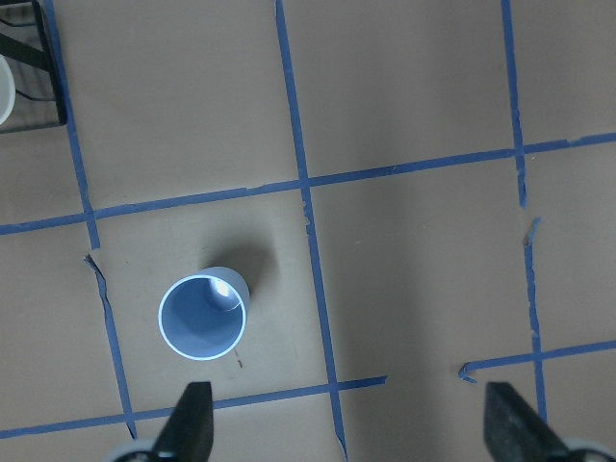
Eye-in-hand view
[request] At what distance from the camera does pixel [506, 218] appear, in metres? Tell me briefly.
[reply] 0.502 metres.
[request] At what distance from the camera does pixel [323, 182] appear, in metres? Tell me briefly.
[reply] 0.494 metres.
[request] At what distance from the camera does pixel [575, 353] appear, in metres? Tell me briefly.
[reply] 0.521 metres.
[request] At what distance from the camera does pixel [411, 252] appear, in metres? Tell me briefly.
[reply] 0.505 metres.
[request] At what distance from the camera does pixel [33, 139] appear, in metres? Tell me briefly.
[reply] 0.483 metres.
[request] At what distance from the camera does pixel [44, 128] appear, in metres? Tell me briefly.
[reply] 0.475 metres.
